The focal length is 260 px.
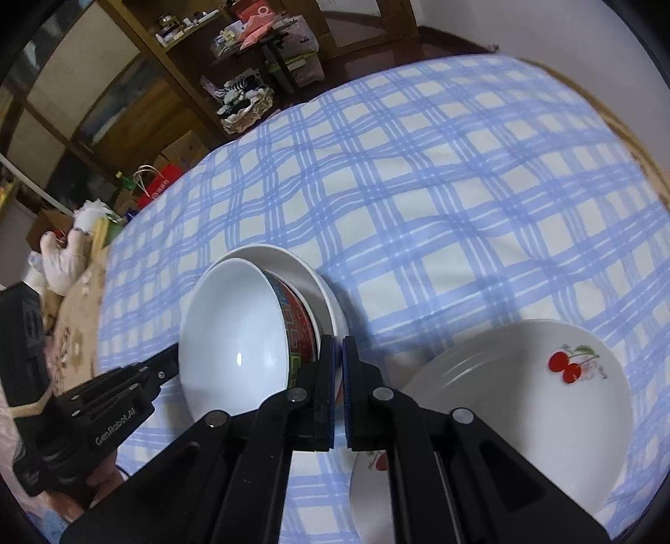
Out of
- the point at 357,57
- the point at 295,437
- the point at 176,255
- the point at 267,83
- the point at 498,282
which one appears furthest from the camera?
the point at 357,57

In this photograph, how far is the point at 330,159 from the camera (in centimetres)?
24.2

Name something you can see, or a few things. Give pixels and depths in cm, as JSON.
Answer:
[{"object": "basket", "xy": [245, 104], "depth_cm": 93.4}, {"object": "wider white bowl", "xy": [318, 284], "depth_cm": 14.3}]

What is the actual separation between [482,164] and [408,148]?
0.07 metres

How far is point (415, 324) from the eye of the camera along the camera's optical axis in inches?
6.37

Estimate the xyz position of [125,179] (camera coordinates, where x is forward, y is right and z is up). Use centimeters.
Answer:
(84.8, -97.6, 45.8)

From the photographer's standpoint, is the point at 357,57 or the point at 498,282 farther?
the point at 357,57

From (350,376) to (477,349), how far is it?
7.5cm

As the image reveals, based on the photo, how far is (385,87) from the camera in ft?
0.88

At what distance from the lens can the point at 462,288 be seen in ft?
0.51

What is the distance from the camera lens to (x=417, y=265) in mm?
173

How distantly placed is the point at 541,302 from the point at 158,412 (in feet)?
1.23

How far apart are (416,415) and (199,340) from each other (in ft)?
0.51

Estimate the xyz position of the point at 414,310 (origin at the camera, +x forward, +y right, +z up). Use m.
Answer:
(0.165, 0.053, -0.022)

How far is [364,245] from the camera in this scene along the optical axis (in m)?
0.19

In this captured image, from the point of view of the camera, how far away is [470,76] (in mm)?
229

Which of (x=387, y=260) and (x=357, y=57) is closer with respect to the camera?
(x=387, y=260)

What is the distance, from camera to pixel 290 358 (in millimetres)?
112
